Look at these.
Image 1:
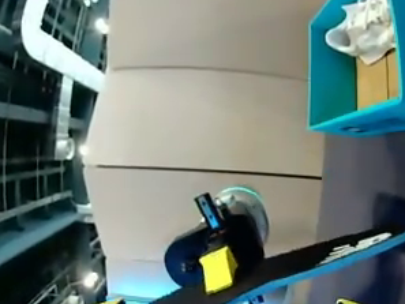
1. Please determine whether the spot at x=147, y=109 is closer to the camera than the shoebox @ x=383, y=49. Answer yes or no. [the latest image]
No.
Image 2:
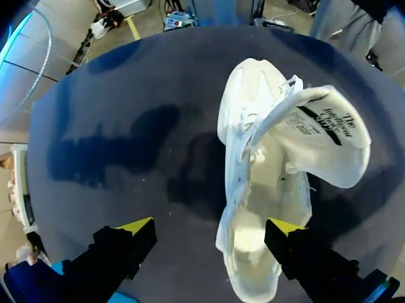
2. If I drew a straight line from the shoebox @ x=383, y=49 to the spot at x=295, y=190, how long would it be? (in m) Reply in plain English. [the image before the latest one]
The spot at x=295, y=190 lies at a distance from the shoebox @ x=383, y=49 of about 1.23 metres.
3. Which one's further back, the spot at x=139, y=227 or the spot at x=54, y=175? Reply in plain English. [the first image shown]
Given the spot at x=139, y=227 and the spot at x=54, y=175, the farther one from the lens is the spot at x=54, y=175.
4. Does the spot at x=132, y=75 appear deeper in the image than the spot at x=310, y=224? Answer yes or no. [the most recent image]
Yes.
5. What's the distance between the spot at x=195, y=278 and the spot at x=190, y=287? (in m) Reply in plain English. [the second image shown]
The direct distance between the spot at x=195, y=278 and the spot at x=190, y=287 works out to 0.03 metres.
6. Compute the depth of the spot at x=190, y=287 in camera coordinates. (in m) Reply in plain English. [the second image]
Seen from the camera, the spot at x=190, y=287 lies at a depth of 0.22 metres.
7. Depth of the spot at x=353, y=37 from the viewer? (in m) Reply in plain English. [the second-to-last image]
Relative to the camera, the spot at x=353, y=37 sits at a depth of 0.51 metres.
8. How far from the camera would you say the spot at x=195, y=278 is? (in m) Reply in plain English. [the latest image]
The spot at x=195, y=278 lies at roughly 0.21 metres from the camera.
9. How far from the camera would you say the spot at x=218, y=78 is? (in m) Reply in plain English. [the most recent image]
In camera coordinates, the spot at x=218, y=78 has a depth of 0.23 metres.
